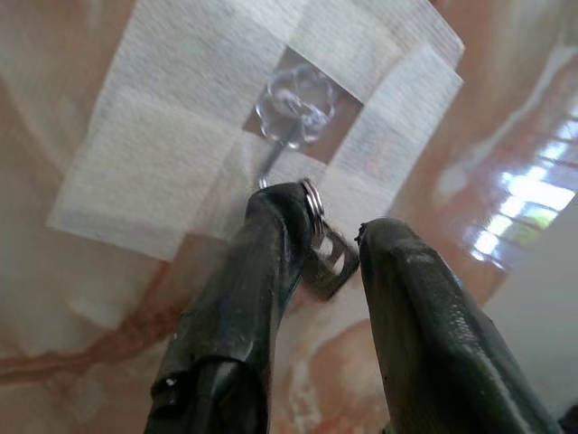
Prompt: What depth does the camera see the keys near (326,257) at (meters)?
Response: 0.122

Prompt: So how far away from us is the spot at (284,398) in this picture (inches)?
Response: 6.3

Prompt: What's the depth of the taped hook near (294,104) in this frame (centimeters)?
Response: 10.4

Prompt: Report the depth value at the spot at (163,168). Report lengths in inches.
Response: 3.8

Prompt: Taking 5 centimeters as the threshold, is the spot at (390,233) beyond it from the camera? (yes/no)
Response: yes

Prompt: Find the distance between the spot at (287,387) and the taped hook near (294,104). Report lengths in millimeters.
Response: 119

